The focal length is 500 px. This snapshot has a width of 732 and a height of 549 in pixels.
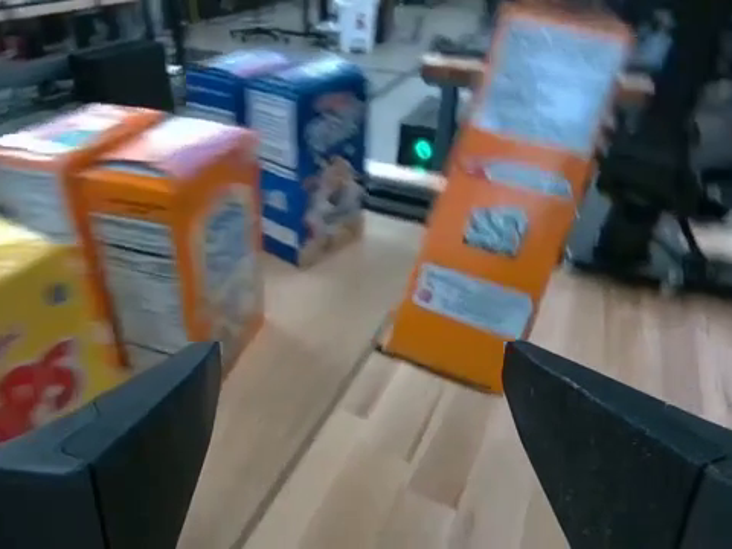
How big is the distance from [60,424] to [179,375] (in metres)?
0.02

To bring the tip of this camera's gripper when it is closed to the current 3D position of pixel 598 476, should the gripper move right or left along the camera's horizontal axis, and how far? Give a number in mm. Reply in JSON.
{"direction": "right", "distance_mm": 35}

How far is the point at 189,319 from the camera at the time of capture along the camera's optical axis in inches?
8.25

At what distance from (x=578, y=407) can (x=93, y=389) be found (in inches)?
6.24

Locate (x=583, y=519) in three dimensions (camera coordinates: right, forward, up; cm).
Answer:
(3.5, 8.2, -4.0)

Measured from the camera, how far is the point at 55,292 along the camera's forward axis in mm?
142

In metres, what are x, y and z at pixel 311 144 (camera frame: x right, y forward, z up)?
(-0.034, 0.301, 0.080)

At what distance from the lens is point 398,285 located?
1.097 ft

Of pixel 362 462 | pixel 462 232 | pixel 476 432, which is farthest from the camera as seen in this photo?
pixel 476 432

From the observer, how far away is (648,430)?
2.73 inches

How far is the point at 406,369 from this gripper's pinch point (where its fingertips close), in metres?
0.37

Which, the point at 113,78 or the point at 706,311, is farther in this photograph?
the point at 113,78

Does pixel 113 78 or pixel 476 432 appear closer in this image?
pixel 476 432

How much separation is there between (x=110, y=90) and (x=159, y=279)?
10.953 ft

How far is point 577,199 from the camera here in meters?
0.16

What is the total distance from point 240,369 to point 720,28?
1.652 ft

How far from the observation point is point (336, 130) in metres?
0.32

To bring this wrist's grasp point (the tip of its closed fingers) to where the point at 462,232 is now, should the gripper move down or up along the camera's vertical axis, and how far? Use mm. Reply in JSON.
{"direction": "up", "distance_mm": 34}

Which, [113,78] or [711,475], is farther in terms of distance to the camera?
[113,78]

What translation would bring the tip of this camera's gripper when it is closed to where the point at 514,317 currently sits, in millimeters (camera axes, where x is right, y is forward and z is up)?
(46, 50, 6)

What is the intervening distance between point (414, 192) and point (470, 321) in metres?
0.60

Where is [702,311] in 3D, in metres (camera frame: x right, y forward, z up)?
(0.368, 0.572, -0.041)

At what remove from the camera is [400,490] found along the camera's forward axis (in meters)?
0.37

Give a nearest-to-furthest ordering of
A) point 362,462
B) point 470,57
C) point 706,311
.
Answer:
point 362,462 < point 706,311 < point 470,57

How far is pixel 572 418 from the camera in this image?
0.277 feet

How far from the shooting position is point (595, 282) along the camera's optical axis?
60.7 centimetres

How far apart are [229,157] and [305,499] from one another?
10.38 inches
